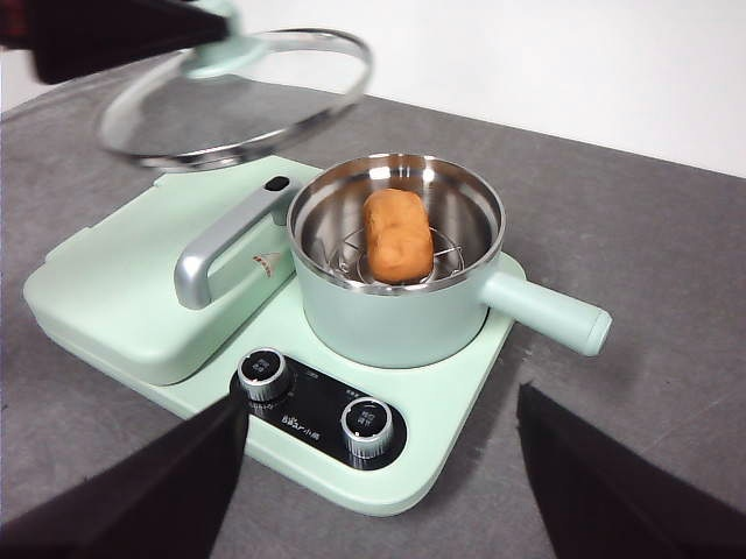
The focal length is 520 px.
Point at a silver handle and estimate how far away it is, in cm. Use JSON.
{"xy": [273, 198], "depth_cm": 42.0}
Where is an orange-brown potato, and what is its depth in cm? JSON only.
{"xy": [398, 227], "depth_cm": 37.1}
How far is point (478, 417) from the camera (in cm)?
41.7
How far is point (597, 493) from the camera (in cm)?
8.4
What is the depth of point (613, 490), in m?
0.08
